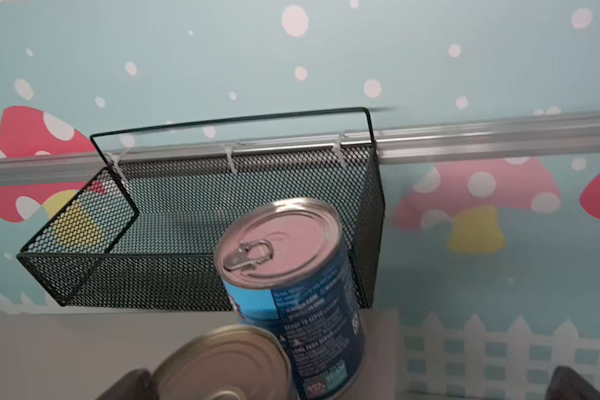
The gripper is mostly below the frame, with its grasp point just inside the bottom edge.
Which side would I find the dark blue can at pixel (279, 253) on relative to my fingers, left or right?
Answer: left
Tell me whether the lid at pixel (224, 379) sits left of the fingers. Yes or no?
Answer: yes
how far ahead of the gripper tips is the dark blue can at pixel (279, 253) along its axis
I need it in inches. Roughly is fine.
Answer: 6 inches
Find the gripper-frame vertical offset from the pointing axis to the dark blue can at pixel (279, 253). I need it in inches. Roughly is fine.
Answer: 3 inches down
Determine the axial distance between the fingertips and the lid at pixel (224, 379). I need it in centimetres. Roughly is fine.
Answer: 6 centimetres
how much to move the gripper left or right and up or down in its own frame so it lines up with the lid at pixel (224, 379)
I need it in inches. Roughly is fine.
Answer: 2 inches left, then 3 inches down
